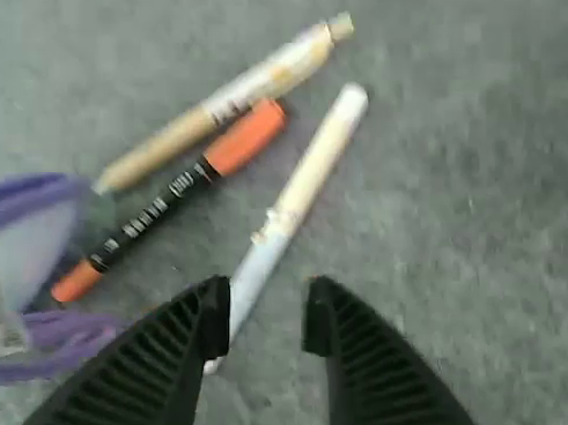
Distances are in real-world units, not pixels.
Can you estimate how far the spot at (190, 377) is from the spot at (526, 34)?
The distance is about 0.193 m.
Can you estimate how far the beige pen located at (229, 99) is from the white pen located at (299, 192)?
The distance is about 0.056 m.
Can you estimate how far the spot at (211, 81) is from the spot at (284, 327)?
The distance is about 0.124 m.
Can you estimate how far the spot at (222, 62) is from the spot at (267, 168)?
The distance is about 0.058 m.
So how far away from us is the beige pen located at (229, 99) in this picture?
About 0.247 m.
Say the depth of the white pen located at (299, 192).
The depth is 0.235 m.
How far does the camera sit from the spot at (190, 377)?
Somewhere near 0.107 m.
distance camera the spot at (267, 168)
0.246 m from the camera.
